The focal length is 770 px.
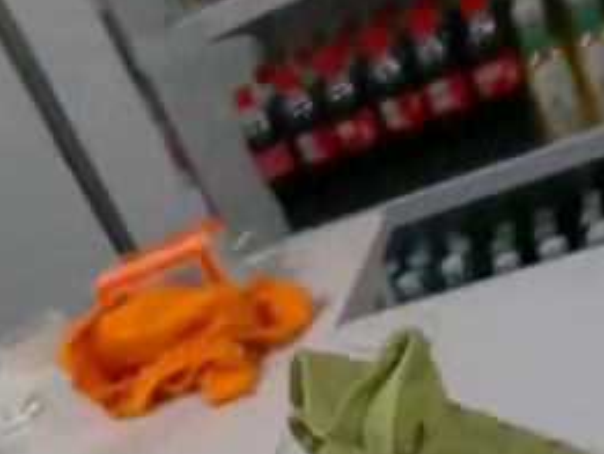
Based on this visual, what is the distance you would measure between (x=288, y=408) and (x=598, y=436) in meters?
0.256

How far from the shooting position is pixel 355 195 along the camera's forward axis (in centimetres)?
117.6

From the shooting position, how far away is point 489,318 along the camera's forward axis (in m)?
0.562

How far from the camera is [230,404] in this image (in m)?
0.633

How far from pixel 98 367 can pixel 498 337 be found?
1.344ft

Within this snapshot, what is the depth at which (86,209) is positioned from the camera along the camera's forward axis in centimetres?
196.5

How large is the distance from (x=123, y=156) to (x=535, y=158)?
1.130 meters

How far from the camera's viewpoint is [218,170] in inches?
54.56

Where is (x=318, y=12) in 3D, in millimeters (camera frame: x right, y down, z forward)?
(32, -374, 1392)

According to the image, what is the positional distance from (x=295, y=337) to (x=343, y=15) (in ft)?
2.725

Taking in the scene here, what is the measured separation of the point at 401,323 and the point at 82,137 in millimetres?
1455

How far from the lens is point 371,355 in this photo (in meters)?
0.602

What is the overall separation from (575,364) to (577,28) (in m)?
0.685

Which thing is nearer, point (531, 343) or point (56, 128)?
point (531, 343)

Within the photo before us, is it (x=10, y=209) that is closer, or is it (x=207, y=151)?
(x=207, y=151)

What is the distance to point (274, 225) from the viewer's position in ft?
4.299

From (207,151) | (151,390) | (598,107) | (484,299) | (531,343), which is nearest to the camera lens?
(531,343)

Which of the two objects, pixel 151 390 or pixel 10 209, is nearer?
pixel 151 390

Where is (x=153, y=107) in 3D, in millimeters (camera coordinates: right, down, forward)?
(-201, -161, 1086)

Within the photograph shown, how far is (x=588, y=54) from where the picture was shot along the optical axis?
1.012 m

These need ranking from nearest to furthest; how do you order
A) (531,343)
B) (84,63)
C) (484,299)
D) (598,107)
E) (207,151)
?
(531,343)
(484,299)
(598,107)
(207,151)
(84,63)

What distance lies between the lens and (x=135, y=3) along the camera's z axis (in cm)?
112.1

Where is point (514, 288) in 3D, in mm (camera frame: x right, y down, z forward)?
(167, 48, 588)
